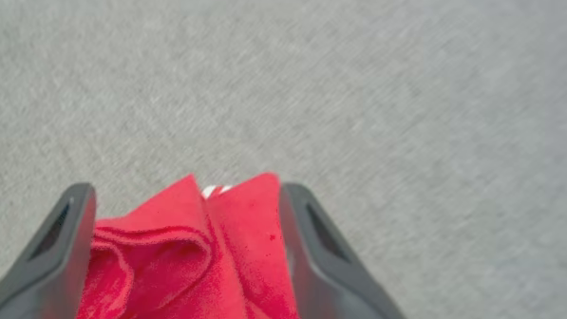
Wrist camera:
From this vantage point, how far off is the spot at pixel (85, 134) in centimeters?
22.7

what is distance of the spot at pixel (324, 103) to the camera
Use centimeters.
23.4

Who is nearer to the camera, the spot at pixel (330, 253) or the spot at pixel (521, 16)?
spot at pixel (330, 253)

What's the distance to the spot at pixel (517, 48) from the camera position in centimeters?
25.3

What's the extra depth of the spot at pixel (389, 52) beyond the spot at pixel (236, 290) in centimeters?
7.8

